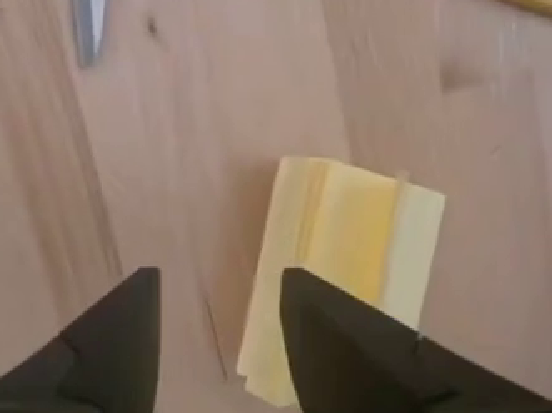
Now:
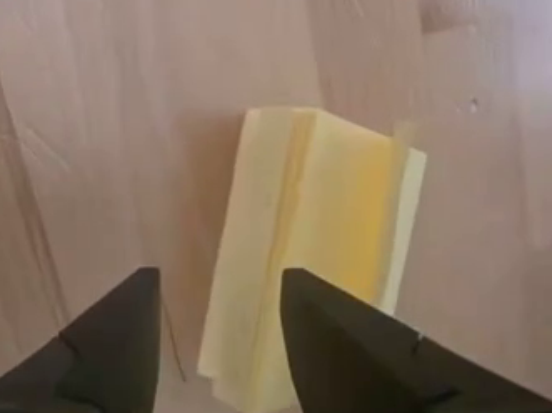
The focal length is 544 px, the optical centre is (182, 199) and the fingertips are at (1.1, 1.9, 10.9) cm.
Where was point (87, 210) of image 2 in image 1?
[151, 235]
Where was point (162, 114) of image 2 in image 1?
[212, 160]
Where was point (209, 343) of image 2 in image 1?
[246, 348]
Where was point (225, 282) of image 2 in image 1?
[260, 297]
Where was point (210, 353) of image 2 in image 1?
[247, 356]
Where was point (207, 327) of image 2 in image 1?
[246, 334]
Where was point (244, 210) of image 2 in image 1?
[278, 238]
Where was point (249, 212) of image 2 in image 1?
[282, 239]
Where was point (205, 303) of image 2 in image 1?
[246, 315]
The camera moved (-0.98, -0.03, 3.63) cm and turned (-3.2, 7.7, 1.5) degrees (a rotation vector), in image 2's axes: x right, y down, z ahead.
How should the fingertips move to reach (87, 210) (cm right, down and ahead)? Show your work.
In image 1: (151, 235)
Lens distortion: small
With the camera's turn undone = (151, 235) rotated by (3.2, -7.7, -1.5) degrees = (77, 207)
Disparity in x = 77 - 87 = -10 px
Pixels from centre = 77 - 182 = -105 px
Depth = (focal length * move right - pixels from centre * move ahead) / disparity = (544 * (-0.98) - (-105) * 3.63) / (-10) = (-533.12 - (-381.15)) / (-10) = -151.97 / (-10) = 15.2 cm
Right of the camera = (x - centre x) * depth / focal length = (87 - 182) * 15.2 / 544 = -2.7 cm
Down from the camera = (y - centre y) * depth / focal length = (210 - 199) * 15.2 / 544 = 0.3 cm
Offset = (right, down, depth) - fingertips = (-2.7, 0.3, 15.2) - (1.1, 1.9, 10.9) = (-3.8, -1.6, 4.3) cm
Would the fingertips close on that exact spot? no
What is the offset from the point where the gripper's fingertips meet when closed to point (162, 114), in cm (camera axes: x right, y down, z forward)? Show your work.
In image 1: (212, 160)
Lens distortion: small
With the camera's turn undone = (212, 160) rotated by (3.2, -7.7, -1.5) degrees = (137, 129)
Disparity in x = 137 - 162 = -25 px
Pixels from centre = 137 - 182 = -45 px
Depth = (focal length * move right - pixels from centre * move ahead) / disparity = (544 * (-0.98) - (-45) * 3.63) / (-25) = (-533.12 - (-163.35)) / (-25) = -369.77 / (-25) = 14.8 cm
Right of the camera = (x - centre x) * depth / focal length = (162 - 182) * 14.8 / 544 = -0.5 cm
Down from the camera = (y - centre y) * depth / focal length = (114 - 199) * 14.8 / 544 = -2.3 cm
Offset = (right, down, depth) - fingertips = (-0.5, -2.3, 14.8) - (1.1, 1.9, 10.9) = (-1.6, -4.2, 3.9) cm
Would the fingertips close on that exact spot? no
